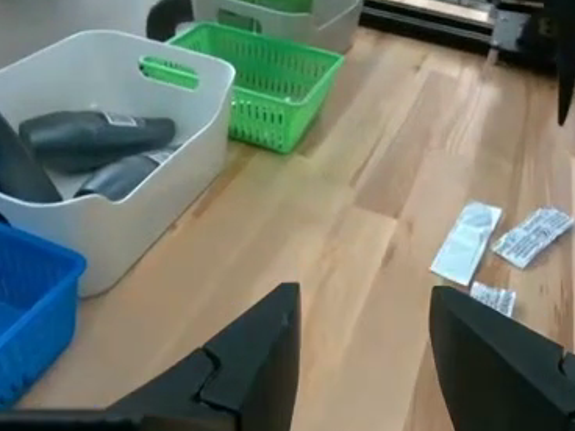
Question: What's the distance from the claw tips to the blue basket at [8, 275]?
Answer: approximately 25.0 cm

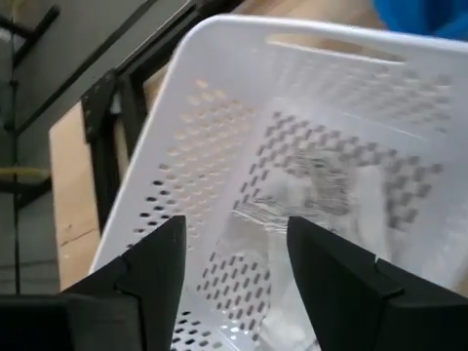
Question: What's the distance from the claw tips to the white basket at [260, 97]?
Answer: approximately 13.3 cm

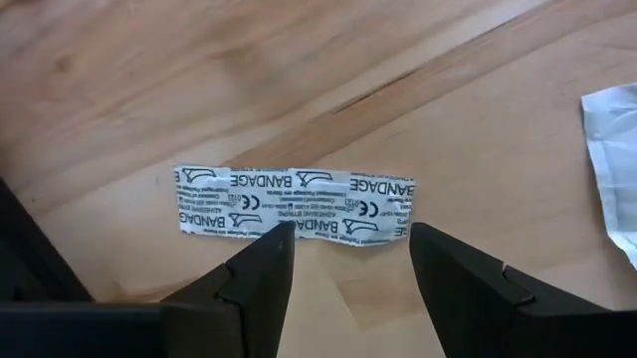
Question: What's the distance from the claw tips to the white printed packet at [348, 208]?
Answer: approximately 1.3 cm

